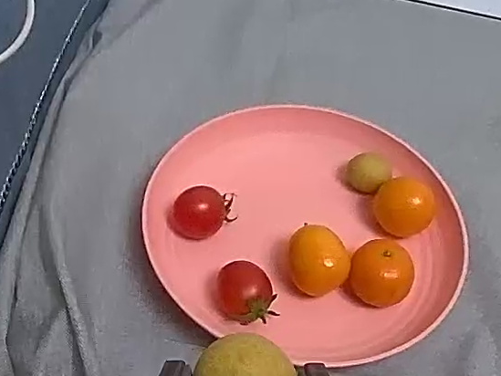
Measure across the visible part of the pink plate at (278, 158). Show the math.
True size ≈ 19.8 cm
Opposite edges: (149, 180), (462, 286)
Size in the image = √((462 - 149)² + (286 - 180)²) = 330 px
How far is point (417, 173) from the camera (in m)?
0.442
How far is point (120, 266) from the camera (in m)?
0.385
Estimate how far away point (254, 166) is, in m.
0.447
